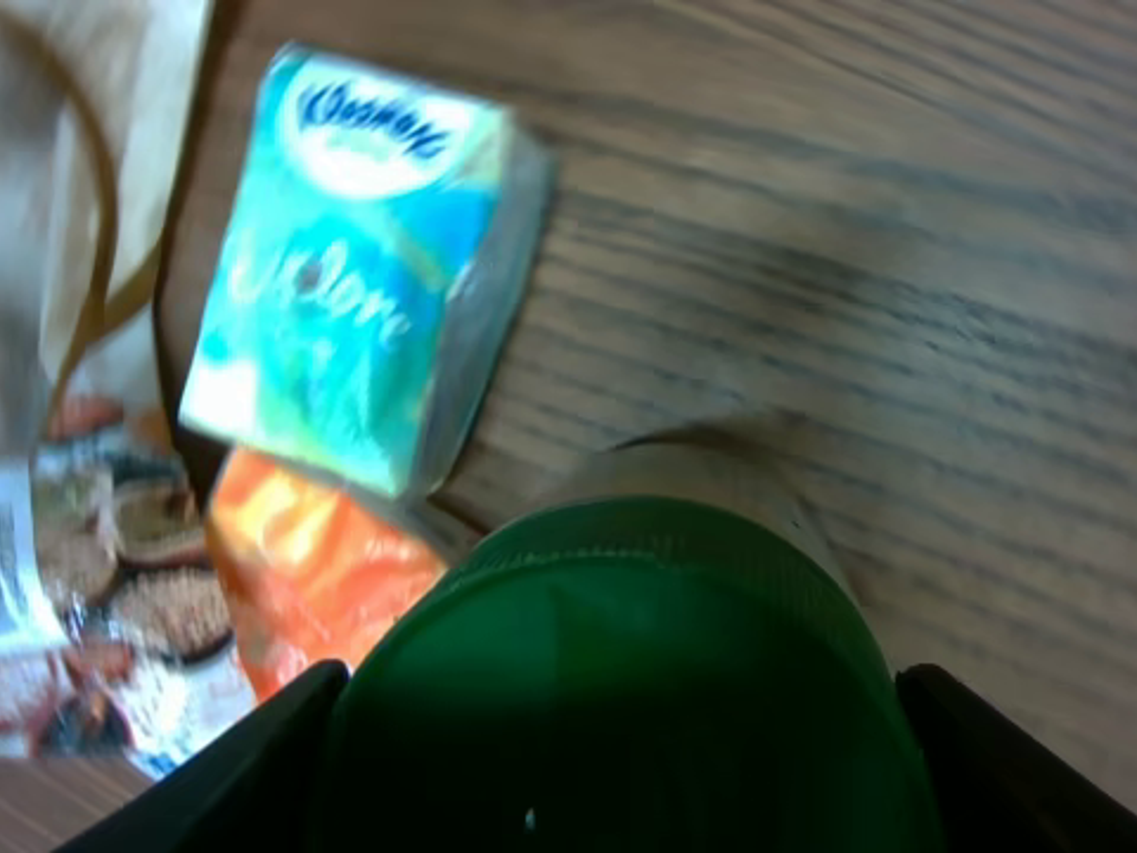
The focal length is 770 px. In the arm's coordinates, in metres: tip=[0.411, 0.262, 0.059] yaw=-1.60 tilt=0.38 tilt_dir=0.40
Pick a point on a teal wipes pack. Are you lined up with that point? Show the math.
Teal wipes pack: at (394, 190)
Going straight down, the gripper lands at: (645, 705)
Gap right in the picture ≈ -0.052 m
Gap up in the picture ≈ 0.073 m
Picture right, in the arm's axes = (cos(yaw), sin(yaw)) = (cos(-1.60), sin(-1.60)) = (-0.029, -1.000)
Picture up, in the arm's axes = (-sin(yaw), cos(yaw)) = (1.000, -0.029)
Move = gap right × picture right + gap up × picture up = -0.052 × (-0.029, -1.000) + 0.073 × (1.000, -0.029) = (0.075, 0.050) m
Target = tip + move = (0.411, 0.262) + (0.075, 0.050) = (0.486, 0.312) m
Length of the move = √(0.075² + 0.050²) = 0.090 m
Lined up (within 0.02 m)? 0.090 ≥ 0.02, so no
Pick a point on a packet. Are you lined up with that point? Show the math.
Packet: at (330, 567)
Going straight down, the gripper lands at: (645, 705)
Gap right in the picture ≈ -0.068 m
Gap up in the picture ≈ 0.003 m
Picture right, in the arm's axes = (cos(yaw), sin(yaw)) = (cos(-1.60), sin(-1.60)) = (-0.029, -1.000)
Picture up, in the arm's axes = (-sin(yaw), cos(yaw)) = (1.000, -0.029)
Move = gap right × picture right + gap up × picture up = -0.068 × (-0.029, -1.000) + 0.003 × (1.000, -0.029) = (0.005, 0.068) m
Target = tip + move = (0.411, 0.262) + (0.005, 0.068) = (0.416, 0.330) m
Length of the move = √(0.005² + 0.068²) = 0.068 m
Lined up (within 0.02 m)? 0.068 ≥ 0.02, so no
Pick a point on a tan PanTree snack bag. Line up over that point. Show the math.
Tan PanTree snack bag: at (67, 655)
Going straight down, the gripper lands at: (645, 705)
Gap right in the picture ≈ -0.113 m
Gap up in the picture ≈ -0.012 m, ignoring height (the point only appears above the landing spot because of the viewpoint)
Picture right, in the arm's axes = (cos(yaw), sin(yaw)) = (cos(-1.60), sin(-1.60)) = (-0.029, -1.000)
Picture up, in the arm's axes = (-sin(yaw), cos(yaw)) = (1.000, -0.029)
Move = gap right × picture right + gap up × picture up = -0.113 × (-0.029, -1.000) + (-0.012) × (1.000, -0.029) = (-0.009, 0.113) m
Target = tip + move = (0.411, 0.262) + (-0.009, 0.113) = (0.402, 0.375) m
Length of the move = √((-0.009)² + 0.113²) = 0.113 m
Lined up before moving (within 0.02 m)? 0.113 ≥ 0.02, so no
